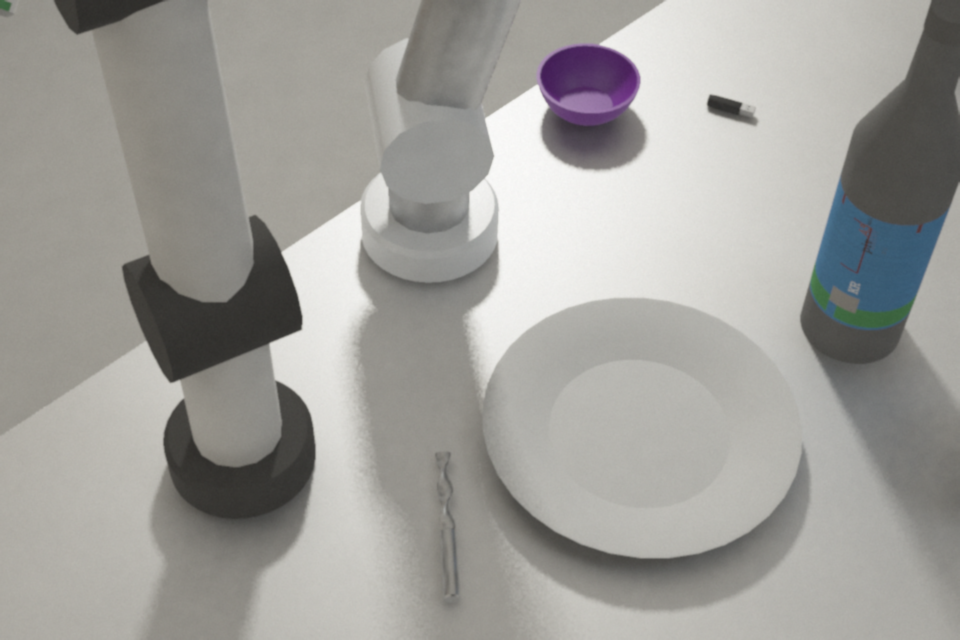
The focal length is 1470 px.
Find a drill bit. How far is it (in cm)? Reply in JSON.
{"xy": [447, 532], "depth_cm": 98.3}
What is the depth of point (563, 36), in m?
2.405
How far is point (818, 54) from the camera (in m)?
1.317
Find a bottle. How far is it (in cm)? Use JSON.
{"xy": [889, 204], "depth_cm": 96.8}
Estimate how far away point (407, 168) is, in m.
1.048
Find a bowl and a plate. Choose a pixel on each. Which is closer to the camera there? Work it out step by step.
Bowl: at (588, 83), depth ≈ 127.9 cm
Plate: at (642, 427), depth ≈ 105.0 cm
Comparison: 105.0 < 127.9
Closer: plate
